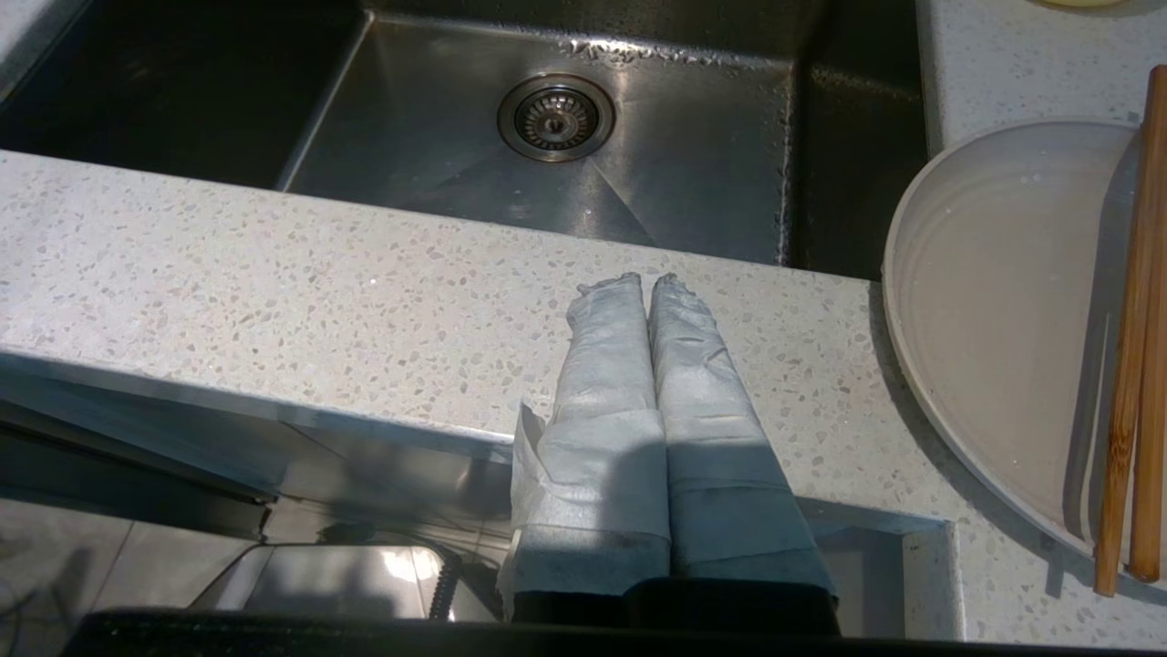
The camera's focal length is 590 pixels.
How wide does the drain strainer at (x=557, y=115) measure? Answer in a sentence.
The width across the drain strainer at (x=557, y=115) works out to 117 millimeters.
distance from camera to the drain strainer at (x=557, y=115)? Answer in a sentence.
The distance from the camera to the drain strainer at (x=557, y=115) comes out to 602 millimeters.
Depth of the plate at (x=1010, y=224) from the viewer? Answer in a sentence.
Seen from the camera, the plate at (x=1010, y=224) lies at a depth of 260 millimeters.
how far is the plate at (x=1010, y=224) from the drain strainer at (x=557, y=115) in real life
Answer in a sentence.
As the crow flies, the drain strainer at (x=557, y=115) to the plate at (x=1010, y=224) is 440 millimeters.
